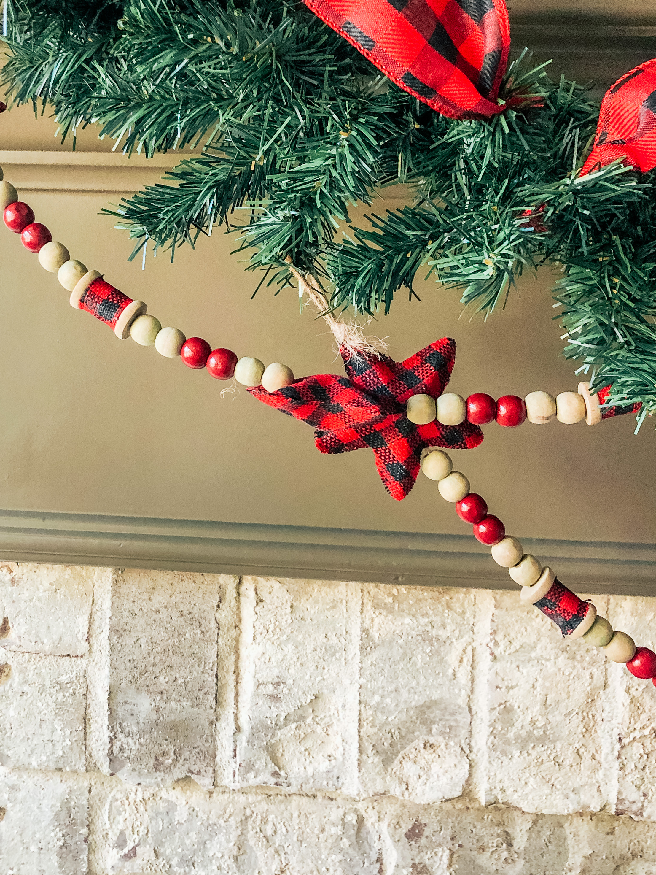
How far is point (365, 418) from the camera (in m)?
0.425
